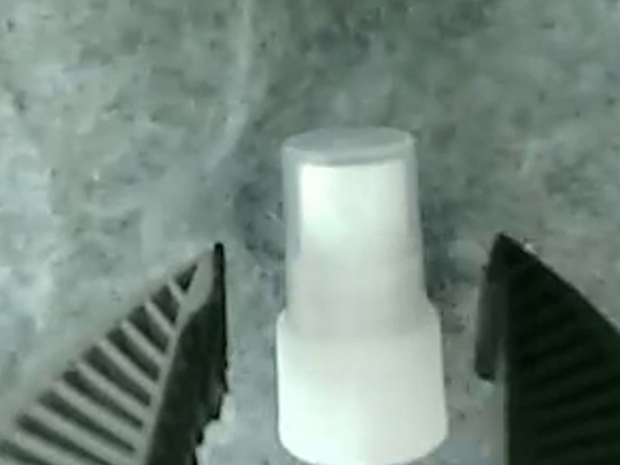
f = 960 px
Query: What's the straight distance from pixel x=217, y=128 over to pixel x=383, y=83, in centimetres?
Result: Roughly 2.4 cm
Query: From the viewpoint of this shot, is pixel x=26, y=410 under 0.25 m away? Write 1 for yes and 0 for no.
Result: 1
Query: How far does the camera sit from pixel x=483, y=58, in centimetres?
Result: Roughly 13.0 cm
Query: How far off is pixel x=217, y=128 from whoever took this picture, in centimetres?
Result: Roughly 13.4 cm
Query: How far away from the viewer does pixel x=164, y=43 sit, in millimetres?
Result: Roughly 131 mm
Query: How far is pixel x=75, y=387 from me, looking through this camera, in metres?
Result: Roughly 0.106 m
